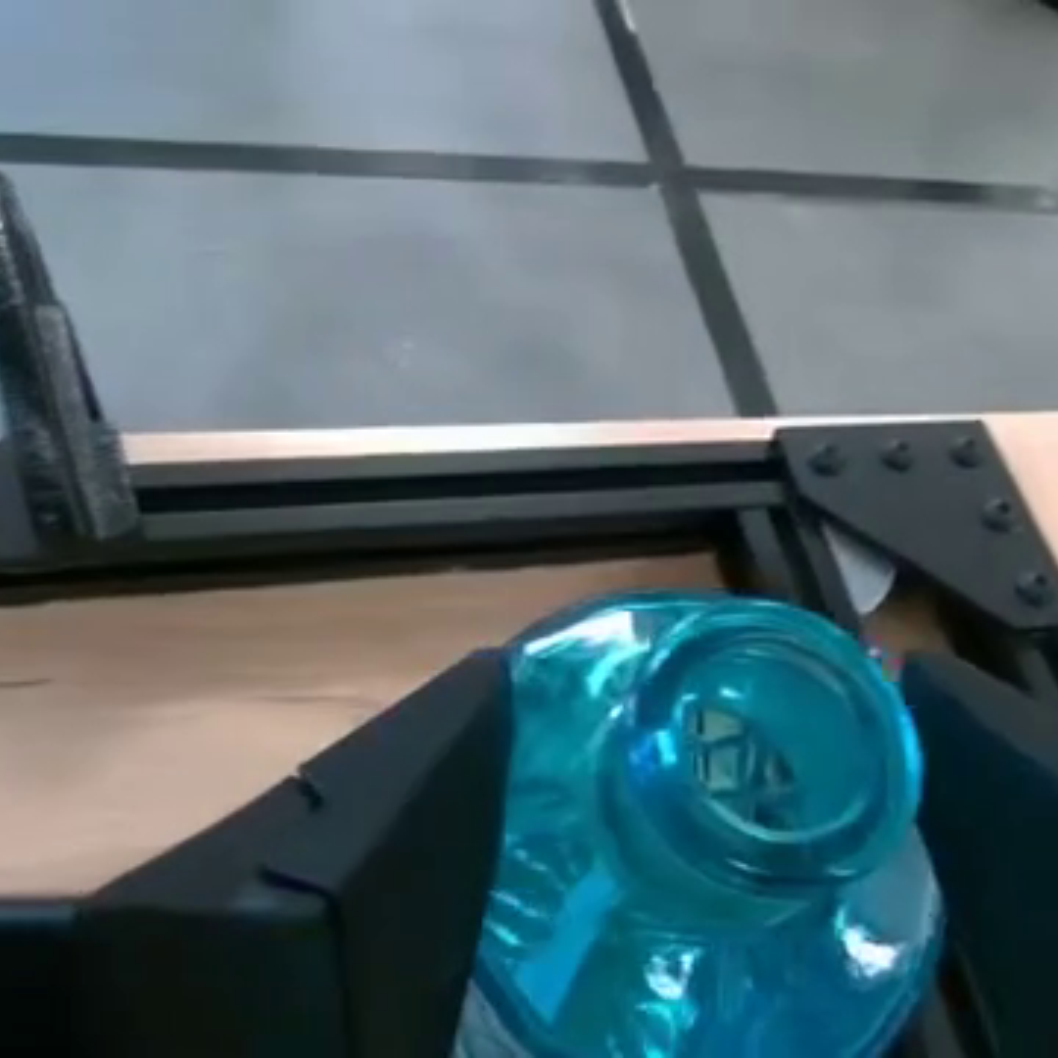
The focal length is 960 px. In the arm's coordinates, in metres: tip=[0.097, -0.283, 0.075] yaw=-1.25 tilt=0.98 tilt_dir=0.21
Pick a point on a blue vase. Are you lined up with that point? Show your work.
Blue vase: pixel (712, 915)
Spot straight below the gripper: (708, 690)
Offset right in the image ≈ 0.000 m
Offset up in the image ≈ -0.024 m
Image right, in the arm's axes = (cos(yaw), sin(yaw)) = (cos(-1.25), sin(-1.25)) = (0.315, -0.949)
Image up, in the arm's axes = (-sin(yaw), cos(yaw)) = (0.949, 0.315)
Move = offset right × image right + offset up × image up = 0.000 × (0.315, -0.949) + (-0.024) × (0.949, 0.315) = (-0.023, -0.008) m
Target = tip + move = (0.097, -0.283) + (-0.023, -0.008) = (0.074, -0.291) m
Length of the move = √((-0.023)² + (-0.008)²) = 0.024 m
Lined up (within 0.02 m)? 0.024 ≥ 0.02, so no
